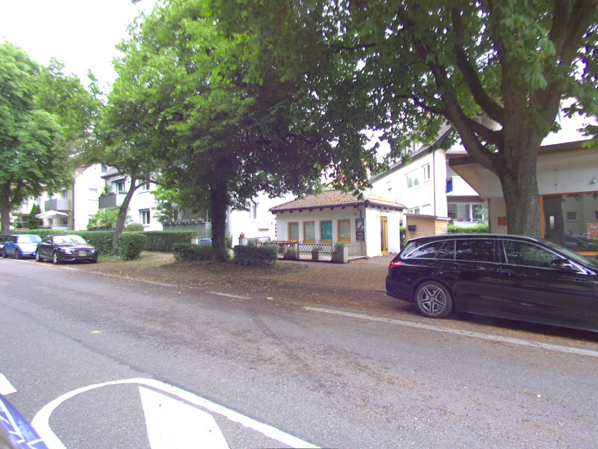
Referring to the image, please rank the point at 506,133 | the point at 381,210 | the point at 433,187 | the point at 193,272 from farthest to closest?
the point at 433,187
the point at 381,210
the point at 193,272
the point at 506,133

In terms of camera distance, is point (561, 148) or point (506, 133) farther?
point (561, 148)

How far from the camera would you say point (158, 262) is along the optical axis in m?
18.4

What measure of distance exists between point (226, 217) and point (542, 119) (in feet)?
36.2

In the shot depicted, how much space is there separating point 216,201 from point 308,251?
312 inches

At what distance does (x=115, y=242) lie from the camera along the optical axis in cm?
2006

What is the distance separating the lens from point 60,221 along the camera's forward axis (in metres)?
42.9

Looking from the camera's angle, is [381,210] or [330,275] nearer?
[330,275]

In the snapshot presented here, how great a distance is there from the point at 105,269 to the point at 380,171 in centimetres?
1205

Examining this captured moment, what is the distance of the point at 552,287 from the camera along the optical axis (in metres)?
5.23

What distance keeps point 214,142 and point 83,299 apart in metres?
4.73

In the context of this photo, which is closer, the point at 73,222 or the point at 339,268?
the point at 339,268

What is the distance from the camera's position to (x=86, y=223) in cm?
3452

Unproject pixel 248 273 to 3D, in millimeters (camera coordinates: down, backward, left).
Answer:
(1629, -12799, 1738)

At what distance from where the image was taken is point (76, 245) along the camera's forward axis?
60.6 feet

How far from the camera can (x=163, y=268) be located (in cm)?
1563

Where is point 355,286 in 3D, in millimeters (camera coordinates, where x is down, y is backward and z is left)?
(1657, -10219, -1540)

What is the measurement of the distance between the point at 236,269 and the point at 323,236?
808cm

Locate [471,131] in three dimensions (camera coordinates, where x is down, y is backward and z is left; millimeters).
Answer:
(-2133, -8779, -4068)

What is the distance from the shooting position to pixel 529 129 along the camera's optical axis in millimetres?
7997

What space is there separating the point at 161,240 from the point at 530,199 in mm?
22145

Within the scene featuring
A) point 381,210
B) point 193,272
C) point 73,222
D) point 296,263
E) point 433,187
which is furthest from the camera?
point 73,222

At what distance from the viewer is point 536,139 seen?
7.96m
